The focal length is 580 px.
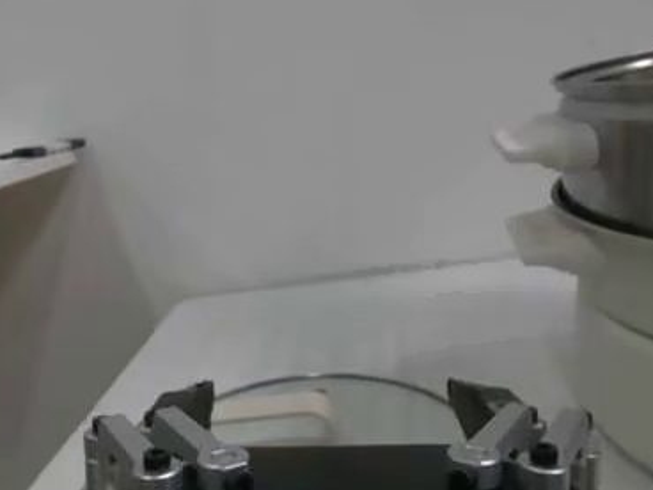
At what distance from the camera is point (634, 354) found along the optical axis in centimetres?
31.0

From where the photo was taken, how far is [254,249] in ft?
2.378

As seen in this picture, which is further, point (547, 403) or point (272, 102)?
point (272, 102)

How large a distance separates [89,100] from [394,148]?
369mm

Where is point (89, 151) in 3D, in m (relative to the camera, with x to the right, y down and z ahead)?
(-0.293, -0.115, 0.708)

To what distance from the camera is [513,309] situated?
56.7 cm

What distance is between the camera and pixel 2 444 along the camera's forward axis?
843 mm

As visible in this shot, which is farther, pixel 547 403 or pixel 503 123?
pixel 503 123

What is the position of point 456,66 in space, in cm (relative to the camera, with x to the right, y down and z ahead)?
(14.2, -19.4, 64.6)

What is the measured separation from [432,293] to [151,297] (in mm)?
364

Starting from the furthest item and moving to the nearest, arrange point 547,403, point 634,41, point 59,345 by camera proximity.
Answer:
point 59,345, point 634,41, point 547,403

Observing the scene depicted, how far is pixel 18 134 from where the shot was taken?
70.9cm

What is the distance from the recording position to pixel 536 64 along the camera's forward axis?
0.638 metres

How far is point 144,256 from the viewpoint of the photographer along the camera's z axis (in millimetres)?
740

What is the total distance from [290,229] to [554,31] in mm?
364

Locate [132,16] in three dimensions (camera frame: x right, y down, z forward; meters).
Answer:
(-0.223, -0.260, 0.659)

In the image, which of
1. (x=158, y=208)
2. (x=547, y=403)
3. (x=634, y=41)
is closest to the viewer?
(x=547, y=403)

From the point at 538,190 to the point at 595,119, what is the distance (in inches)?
15.43

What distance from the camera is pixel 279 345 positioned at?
1.872ft

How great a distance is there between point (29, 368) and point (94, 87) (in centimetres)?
40.6

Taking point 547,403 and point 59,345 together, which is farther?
point 59,345

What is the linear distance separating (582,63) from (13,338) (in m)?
0.796

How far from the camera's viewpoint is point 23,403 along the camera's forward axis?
2.687 feet
